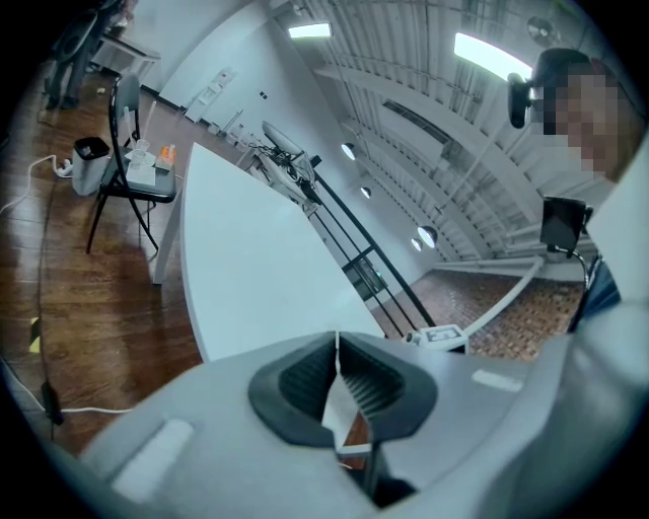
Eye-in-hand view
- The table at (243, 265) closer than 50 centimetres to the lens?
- Yes
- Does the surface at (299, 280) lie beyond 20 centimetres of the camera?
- Yes
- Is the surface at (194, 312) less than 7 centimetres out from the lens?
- No
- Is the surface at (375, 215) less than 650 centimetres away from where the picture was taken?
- Yes
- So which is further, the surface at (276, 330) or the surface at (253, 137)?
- The surface at (253, 137)
